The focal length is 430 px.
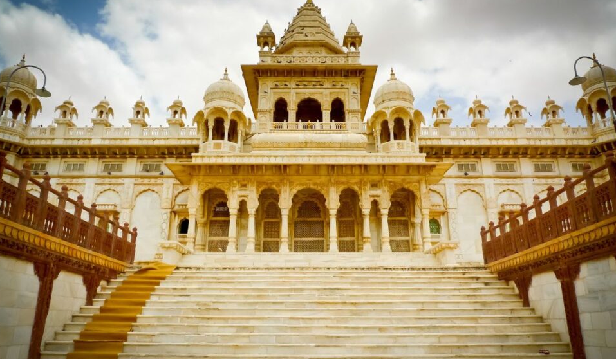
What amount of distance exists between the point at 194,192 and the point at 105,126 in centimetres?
954

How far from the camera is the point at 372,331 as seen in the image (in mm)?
8540

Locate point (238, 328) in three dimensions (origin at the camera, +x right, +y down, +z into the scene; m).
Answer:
(-1.40, 2.99, 8.63)

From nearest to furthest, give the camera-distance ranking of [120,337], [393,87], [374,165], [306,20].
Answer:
[120,337], [374,165], [393,87], [306,20]

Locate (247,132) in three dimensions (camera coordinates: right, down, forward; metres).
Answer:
(-3.24, -2.50, 23.12)

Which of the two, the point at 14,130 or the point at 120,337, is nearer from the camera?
the point at 120,337

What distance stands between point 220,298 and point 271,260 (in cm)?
490

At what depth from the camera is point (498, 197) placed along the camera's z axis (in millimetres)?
22391

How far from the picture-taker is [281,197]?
1792 centimetres

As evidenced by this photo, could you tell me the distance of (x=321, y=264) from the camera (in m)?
14.0

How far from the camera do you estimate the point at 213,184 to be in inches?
717

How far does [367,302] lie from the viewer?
9613mm

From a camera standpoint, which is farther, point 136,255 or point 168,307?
point 136,255

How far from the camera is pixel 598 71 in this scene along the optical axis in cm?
2304

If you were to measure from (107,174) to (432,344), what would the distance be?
20.1 m

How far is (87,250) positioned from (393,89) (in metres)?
15.7

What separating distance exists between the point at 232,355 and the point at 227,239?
38.1 feet

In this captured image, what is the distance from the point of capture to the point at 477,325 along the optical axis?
28.3 feet

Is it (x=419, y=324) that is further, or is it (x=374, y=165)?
(x=374, y=165)

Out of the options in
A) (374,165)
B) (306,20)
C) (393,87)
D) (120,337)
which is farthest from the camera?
(306,20)

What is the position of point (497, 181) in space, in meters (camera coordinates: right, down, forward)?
(9.97, 0.08, 22.65)

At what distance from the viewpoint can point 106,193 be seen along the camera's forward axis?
2277cm

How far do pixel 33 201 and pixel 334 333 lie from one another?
20.7ft
